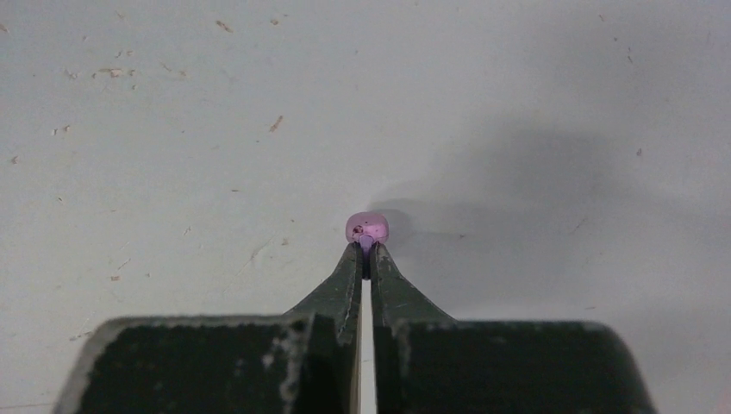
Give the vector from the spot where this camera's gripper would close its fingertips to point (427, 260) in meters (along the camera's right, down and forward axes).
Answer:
(0.031, 0.009, 0.039)

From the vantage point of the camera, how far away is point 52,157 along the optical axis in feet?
0.398

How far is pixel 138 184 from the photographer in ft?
0.435

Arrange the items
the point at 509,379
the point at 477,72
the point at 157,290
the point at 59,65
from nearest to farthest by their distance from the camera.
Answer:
the point at 509,379 → the point at 59,65 → the point at 157,290 → the point at 477,72

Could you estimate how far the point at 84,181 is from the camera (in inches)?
4.98

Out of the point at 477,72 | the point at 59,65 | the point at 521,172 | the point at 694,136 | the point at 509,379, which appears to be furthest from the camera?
the point at 694,136

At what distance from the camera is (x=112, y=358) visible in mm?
33

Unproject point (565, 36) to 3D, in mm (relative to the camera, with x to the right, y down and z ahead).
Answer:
(96, -84, 179)

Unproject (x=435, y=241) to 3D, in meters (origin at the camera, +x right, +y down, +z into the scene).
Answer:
(0.034, 0.017, 0.187)

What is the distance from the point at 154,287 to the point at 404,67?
0.441 ft

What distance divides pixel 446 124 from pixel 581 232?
0.121 m

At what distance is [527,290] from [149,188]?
204 millimetres

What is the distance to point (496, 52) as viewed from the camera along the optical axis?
6.62 inches

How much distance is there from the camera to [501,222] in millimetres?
199

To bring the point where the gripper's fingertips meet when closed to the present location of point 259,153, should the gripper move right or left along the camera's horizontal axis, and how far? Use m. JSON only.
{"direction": "left", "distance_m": 0.042}

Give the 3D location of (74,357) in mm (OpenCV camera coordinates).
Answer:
(-114, 58, 142)

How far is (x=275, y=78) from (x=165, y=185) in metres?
0.057

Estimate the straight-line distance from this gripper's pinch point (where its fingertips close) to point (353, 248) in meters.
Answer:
0.016

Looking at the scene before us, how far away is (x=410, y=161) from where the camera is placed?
0.553 ft

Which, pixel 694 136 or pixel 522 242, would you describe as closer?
pixel 522 242

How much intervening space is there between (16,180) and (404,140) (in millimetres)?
140

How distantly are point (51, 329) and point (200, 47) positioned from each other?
11.8 cm

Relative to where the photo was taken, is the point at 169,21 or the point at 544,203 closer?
the point at 169,21

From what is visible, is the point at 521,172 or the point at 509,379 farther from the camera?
the point at 521,172

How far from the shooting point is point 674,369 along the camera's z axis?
31.8cm

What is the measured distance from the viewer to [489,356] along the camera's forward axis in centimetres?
3.2

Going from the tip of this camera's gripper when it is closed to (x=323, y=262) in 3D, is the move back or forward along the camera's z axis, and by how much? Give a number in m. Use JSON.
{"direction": "forward", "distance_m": 0.019}
